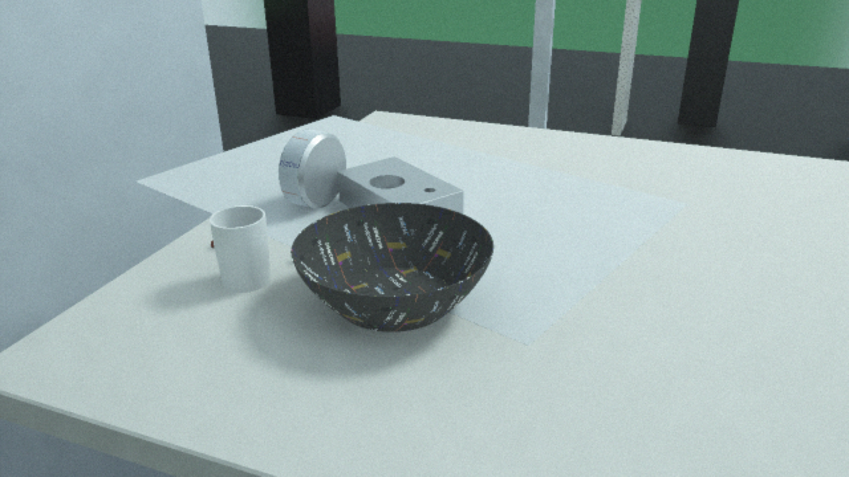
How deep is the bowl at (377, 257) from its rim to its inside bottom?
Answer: 0.053 m
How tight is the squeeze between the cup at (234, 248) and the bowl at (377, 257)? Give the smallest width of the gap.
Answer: 0.033 m
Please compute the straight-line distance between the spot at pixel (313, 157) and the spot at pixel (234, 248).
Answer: 0.180 m
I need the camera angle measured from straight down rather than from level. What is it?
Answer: 63°
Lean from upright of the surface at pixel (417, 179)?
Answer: 90°
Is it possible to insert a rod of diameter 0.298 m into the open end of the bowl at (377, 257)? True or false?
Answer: false
